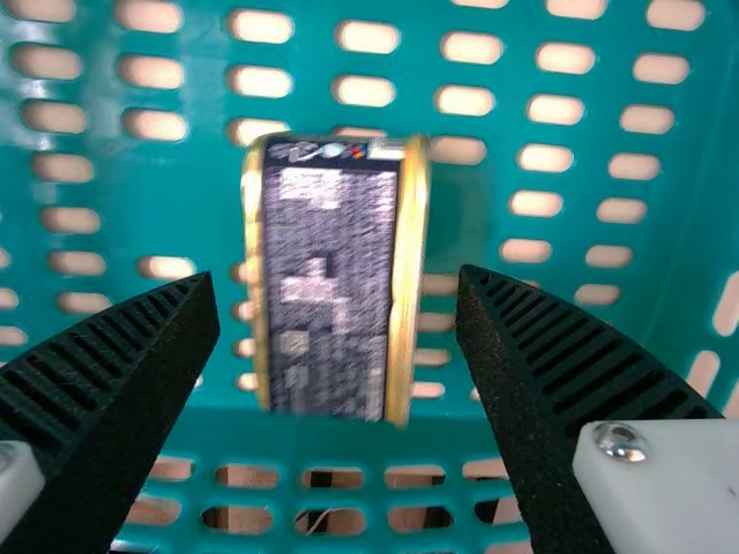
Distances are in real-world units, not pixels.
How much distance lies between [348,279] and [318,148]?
39 mm

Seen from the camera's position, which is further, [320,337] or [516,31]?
[516,31]

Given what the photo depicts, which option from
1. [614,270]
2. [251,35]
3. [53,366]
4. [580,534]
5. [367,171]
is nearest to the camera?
[580,534]

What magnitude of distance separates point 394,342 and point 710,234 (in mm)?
140

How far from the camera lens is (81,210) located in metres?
0.175

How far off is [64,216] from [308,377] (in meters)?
0.120

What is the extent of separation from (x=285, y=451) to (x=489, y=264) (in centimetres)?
11.6

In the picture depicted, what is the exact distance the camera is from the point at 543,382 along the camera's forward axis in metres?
0.086

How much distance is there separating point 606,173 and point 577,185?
12mm

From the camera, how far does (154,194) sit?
0.175 metres

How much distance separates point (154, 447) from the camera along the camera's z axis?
0.098m

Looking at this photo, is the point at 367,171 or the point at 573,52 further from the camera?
the point at 573,52

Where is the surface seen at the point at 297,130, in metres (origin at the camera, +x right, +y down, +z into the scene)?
(-0.027, -0.052, 0.168)

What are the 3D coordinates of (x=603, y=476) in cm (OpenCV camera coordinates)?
(3.2, 2.9, 6.2)

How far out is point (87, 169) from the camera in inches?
6.70

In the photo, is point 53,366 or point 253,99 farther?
point 253,99

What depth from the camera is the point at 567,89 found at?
16.7 centimetres

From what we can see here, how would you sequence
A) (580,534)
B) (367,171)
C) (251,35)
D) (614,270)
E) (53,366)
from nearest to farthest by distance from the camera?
(580,534)
(53,366)
(367,171)
(251,35)
(614,270)

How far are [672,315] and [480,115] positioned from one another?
12.0cm

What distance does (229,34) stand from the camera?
15.6 cm

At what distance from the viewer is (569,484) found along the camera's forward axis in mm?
69

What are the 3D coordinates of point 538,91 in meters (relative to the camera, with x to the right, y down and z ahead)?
(0.063, -0.066, 0.167)

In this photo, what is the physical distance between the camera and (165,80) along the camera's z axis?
0.161 meters
